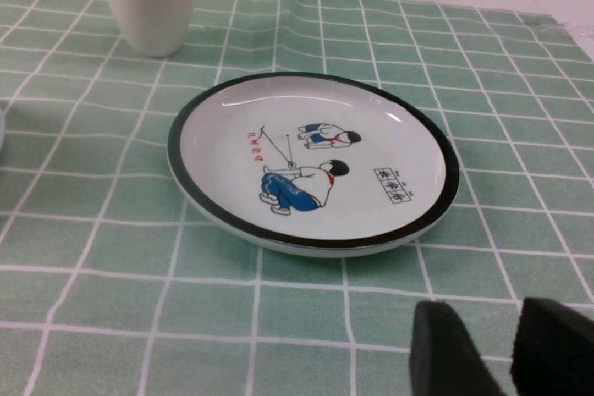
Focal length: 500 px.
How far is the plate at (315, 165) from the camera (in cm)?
32.5
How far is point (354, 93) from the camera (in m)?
0.403
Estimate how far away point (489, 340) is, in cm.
26.7
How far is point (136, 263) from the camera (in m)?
0.275
